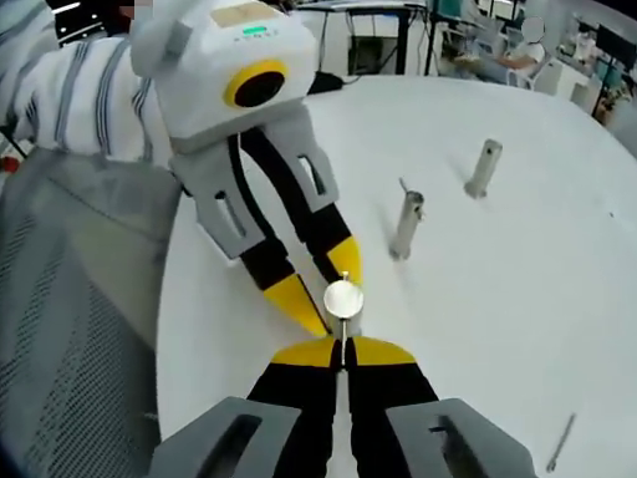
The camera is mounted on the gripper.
1. distance from camera to pixel x=391, y=328 (inches)? Leave out the unit.
6.7
2. Tell me how far into the scene pixel x=278, y=177 sits, measured from the camera. Report lengths in inches. Leave out the unit.
5.7
3. How far is pixel x=545, y=186 from me, looking through this camera (inches)? Leave out the unit.
9.8
4. What's the as-the-crow-flies distance from pixel x=545, y=186 to pixel x=278, y=177 (inches)? Leave out the unit.
13.5
5. Is pixel x=503, y=258 farther from the camera than pixel x=172, y=412? Yes or no?
Yes
6. Estimate depth: pixel x=409, y=290. Report lengths in inches. Leave out the unit.
7.4
7. Tell me the distance from the viewpoint to pixel x=495, y=405. Report lengths in inches. Leave out the unit.
4.9
